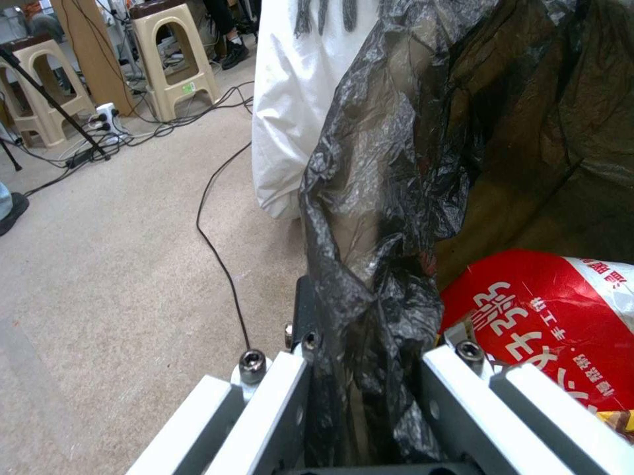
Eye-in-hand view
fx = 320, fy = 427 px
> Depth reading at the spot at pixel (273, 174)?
Roughly 27.8in.
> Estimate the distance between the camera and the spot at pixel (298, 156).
Estimated at 26.2in.
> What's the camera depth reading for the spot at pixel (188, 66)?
Roughly 68.6in from the viewpoint.
